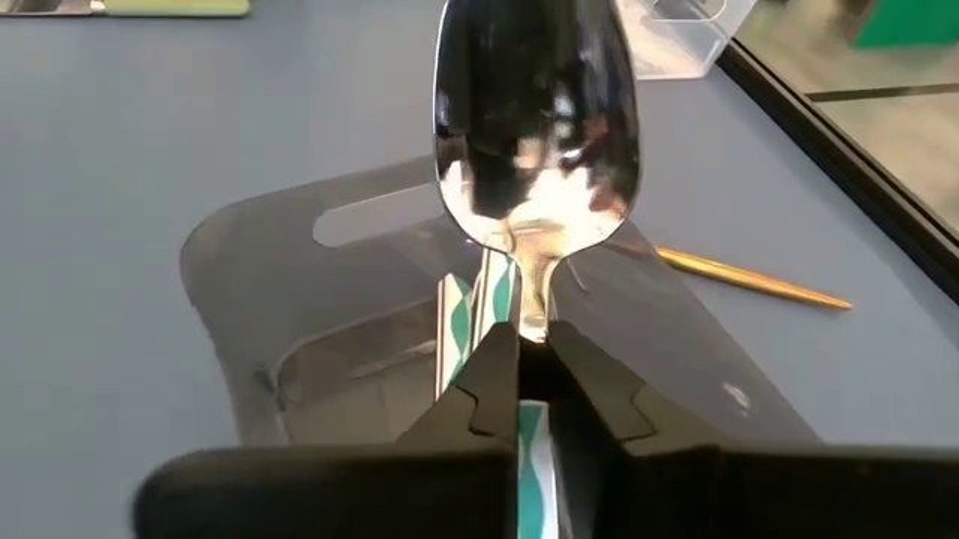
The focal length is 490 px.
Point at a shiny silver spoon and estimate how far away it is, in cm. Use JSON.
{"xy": [534, 99], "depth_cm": 10.6}
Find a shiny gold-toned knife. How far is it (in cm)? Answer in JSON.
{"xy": [684, 261], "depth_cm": 26.6}
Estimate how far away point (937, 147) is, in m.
2.10
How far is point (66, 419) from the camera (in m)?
0.18
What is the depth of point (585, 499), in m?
0.07
